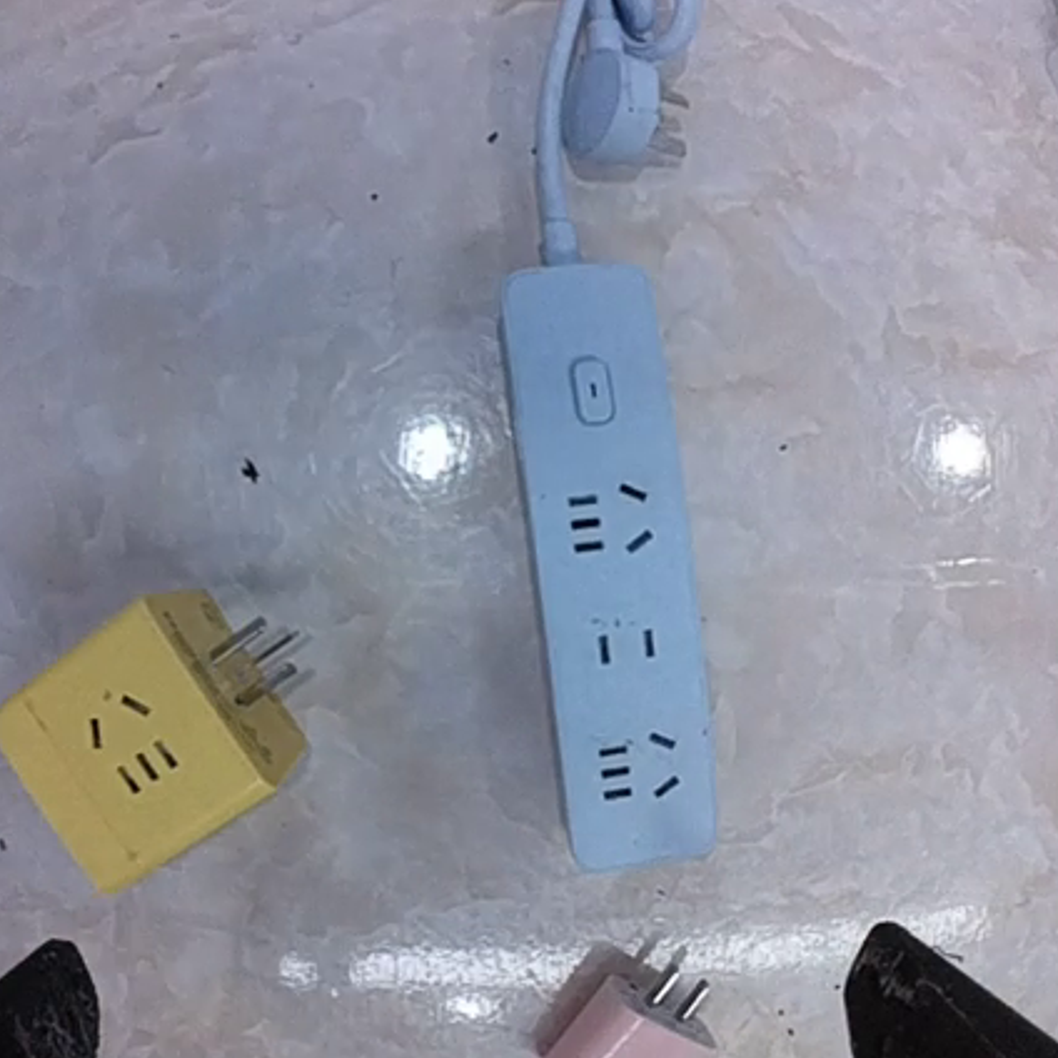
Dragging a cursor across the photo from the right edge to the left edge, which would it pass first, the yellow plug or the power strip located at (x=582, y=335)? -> The power strip.
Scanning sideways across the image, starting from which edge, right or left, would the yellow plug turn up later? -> Right.
